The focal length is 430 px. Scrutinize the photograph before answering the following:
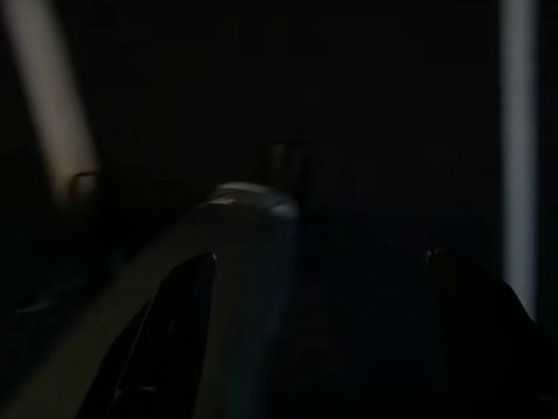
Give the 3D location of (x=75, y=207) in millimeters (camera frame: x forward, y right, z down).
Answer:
(599, -289, -3)

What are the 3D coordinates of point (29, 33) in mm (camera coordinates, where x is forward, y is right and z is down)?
(558, -334, -236)

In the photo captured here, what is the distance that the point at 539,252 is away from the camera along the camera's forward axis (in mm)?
633

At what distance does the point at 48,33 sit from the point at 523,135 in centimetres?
67.2

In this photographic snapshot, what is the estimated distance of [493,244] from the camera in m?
0.629

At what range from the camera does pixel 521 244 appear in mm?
630

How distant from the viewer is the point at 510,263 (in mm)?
637

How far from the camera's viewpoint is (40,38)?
0.560 metres

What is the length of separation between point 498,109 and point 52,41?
61.9 cm

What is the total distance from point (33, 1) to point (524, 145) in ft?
2.309

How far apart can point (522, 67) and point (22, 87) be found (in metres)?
0.689

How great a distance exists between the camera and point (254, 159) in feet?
1.931

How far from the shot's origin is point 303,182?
1.961ft

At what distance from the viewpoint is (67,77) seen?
571 millimetres

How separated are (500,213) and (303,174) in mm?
301

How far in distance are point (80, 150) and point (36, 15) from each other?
0.183 metres

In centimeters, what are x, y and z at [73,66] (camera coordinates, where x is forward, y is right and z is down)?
(56.7, -27.9, -19.5)

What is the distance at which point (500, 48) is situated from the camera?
56.0 cm
